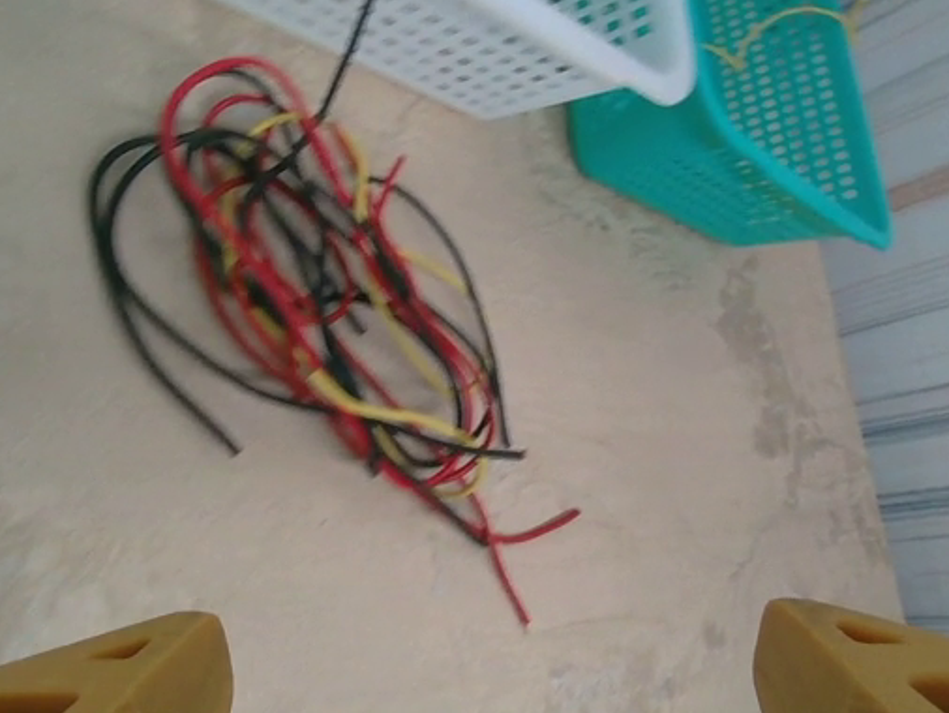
<question>In the picture, is moving to the teal basket seen at [764, 158] from the centre a move away from or towards the left edge?
a) away from
b) towards</question>
<answer>a</answer>
<question>Taking x to grow rightward, would the offset dx = x_centre - x_object for the teal basket seen at [764, 158] be negative or positive?
a) negative
b) positive</question>
<answer>a</answer>
